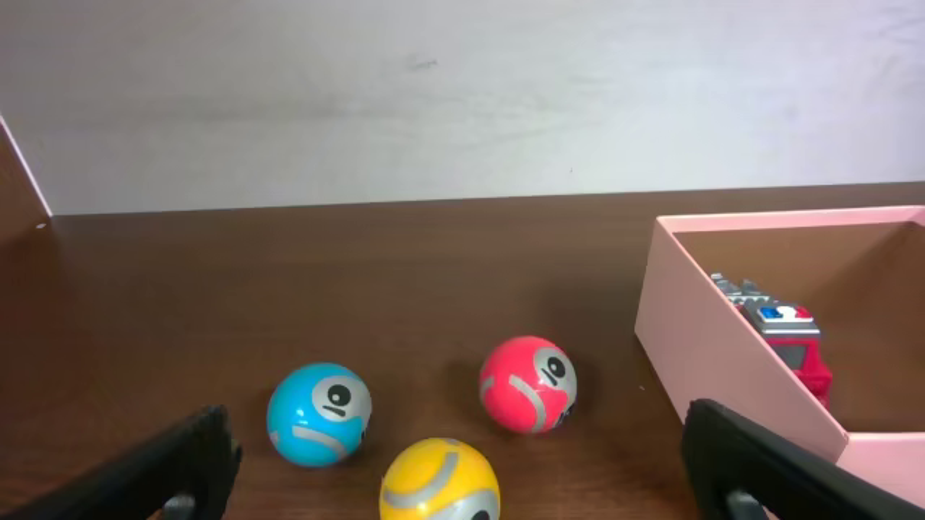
Question: If a printer prints this photo starting from its bottom edge, which of the red ball near (528, 380) or the yellow ball near (438, 483) gets printed first?
Answer: the yellow ball

Question: If the picture were gradually cropped from its right side, which of the red ball near (528, 380) or the blue ball near (320, 412) would survive longer?
Answer: the blue ball

Question: If the items were numbered upward starting from the bottom of the picture, which of the yellow ball near (438, 483) or the red ball near (528, 380) gets the smaller number?
Answer: the yellow ball

Question: If the red ball near (528, 380) should be pushed toward the blue ball near (320, 412), do the fingers go on its right or left side in the camera image?
Answer: right

